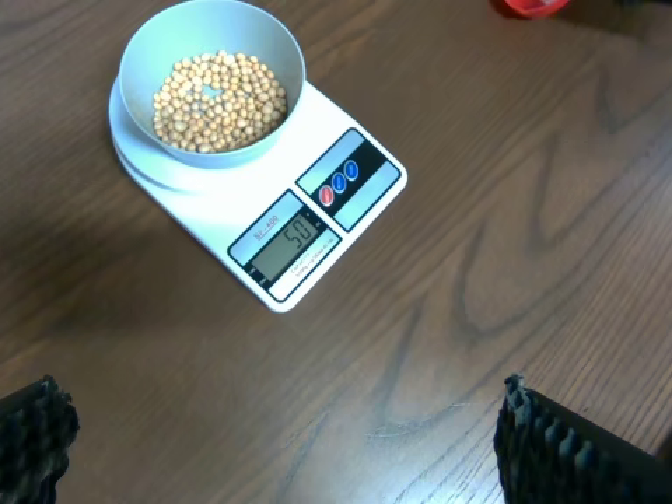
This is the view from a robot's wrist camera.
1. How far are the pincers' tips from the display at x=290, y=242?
~9.6 in
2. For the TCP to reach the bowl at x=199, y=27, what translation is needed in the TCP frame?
left 2.5 in, up 2.9 in, forward 11.5 in
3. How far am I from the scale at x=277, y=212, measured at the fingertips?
~9.9 in
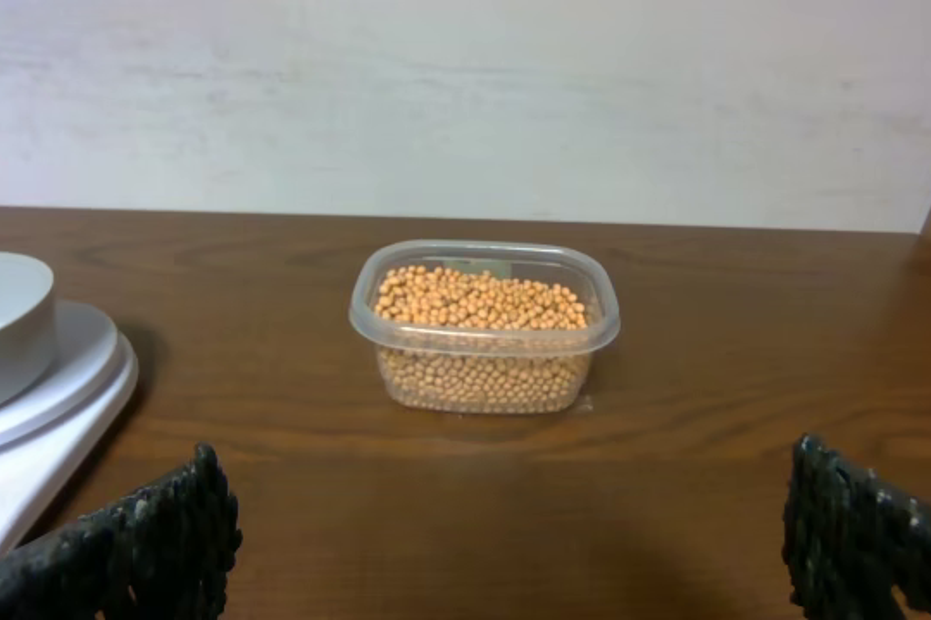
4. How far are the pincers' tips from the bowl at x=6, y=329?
~11.4 in
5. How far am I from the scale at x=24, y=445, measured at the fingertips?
~11.9 in
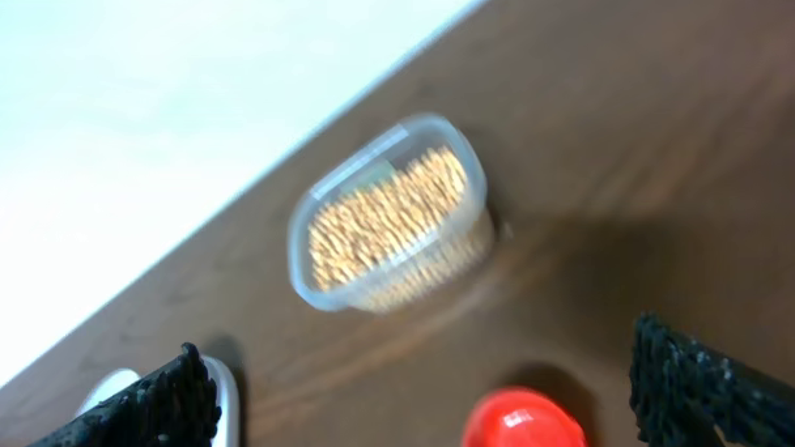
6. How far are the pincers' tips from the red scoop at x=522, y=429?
~6.6 in
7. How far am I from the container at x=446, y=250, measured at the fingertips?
~7.6 in
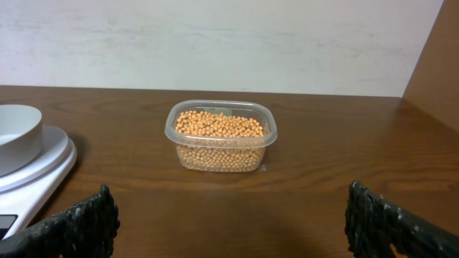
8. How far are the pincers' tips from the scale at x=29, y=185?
~11.9 in
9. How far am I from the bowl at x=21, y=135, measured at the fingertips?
~11.4 in
